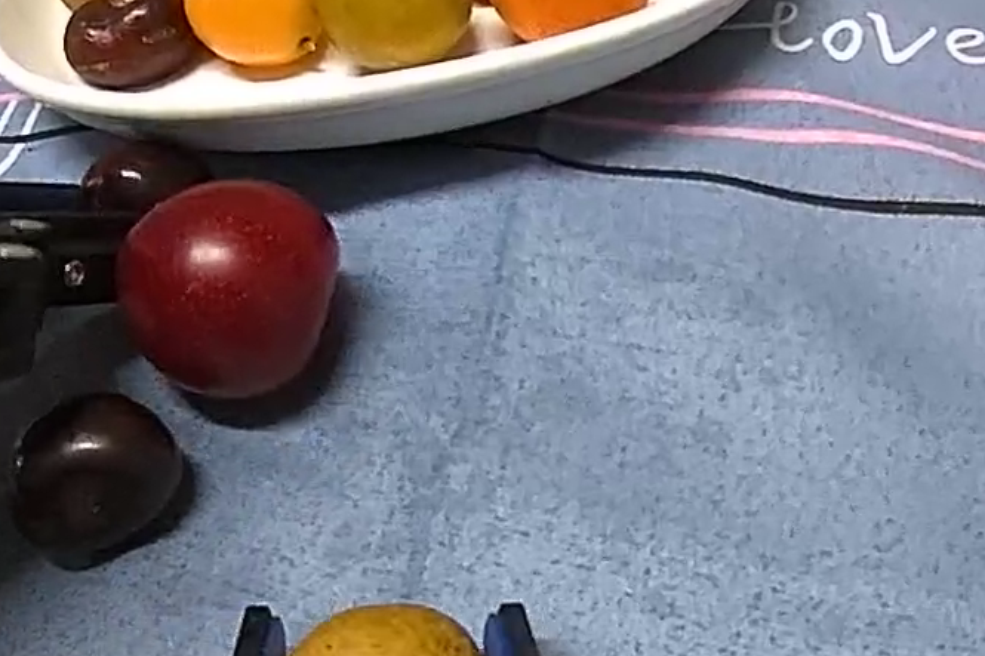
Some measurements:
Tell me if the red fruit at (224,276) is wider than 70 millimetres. nope
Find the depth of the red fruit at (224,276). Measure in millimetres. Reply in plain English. From where the picture was taken, the red fruit at (224,276) is about 150 millimetres away.
